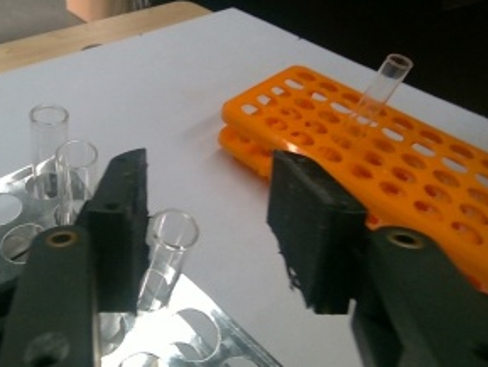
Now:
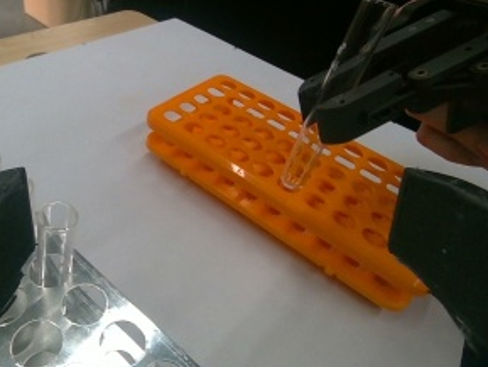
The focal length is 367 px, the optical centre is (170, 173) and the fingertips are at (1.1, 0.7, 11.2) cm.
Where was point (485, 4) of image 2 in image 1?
out of view
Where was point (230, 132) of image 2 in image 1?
[316, 129]
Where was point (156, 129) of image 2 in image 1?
[231, 123]
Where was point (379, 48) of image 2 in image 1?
out of view
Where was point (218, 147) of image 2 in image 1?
[306, 145]
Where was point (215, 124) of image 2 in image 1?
[297, 119]
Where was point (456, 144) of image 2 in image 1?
out of view
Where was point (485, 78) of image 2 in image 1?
out of view
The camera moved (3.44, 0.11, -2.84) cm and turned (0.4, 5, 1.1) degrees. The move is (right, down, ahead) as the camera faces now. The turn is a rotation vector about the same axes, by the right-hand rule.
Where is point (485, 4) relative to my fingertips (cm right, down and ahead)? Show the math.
Same point in image 1: out of view, so can't triangulate
Depth ≈ 17.3 cm
Right of the camera ≈ 15.0 cm
Down from the camera ≈ -8.0 cm
Offset = (right, down, depth) − fingertips = (15.0, -8.0, 17.3) − (1.1, 0.7, 11.2) = (13.9, -8.7, 6.1) cm
Between the fingers? no
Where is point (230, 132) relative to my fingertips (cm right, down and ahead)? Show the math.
Same point in image 1: (316, 129)
Lens distortion: small
Corrected for the turn = (316, 129) rotated by (-0.4, -5, -1.1) degrees = (279, 130)
Shift in x = 279 − 230 = 49 px
Pixels from centre = 279 − 170 = 109 px
Depth = (focal length × move right − pixels from centre × move ahead) / shift = (367 × 3.44 − 109 × (-2.84)) / 49 = (1262.48 − (-309.56)) / 49 = 1572.04 / 49 = 32.1 cm
Right of the camera = (x − centre x) × depth / focal length = (230 − 170) × 32.1 / 367 = 5.2 cm
Down from the camera = (y − centre y) × depth / focal length = (132 − 173) × 32.1 / 367 = -3.6 cm
Offset = (right, down, depth) − fingertips = (5.2, -3.6, 32.1) − (1.1, 0.7, 11.2) = (4.1, -4.3, 20.9) cm
Between the fingers? no
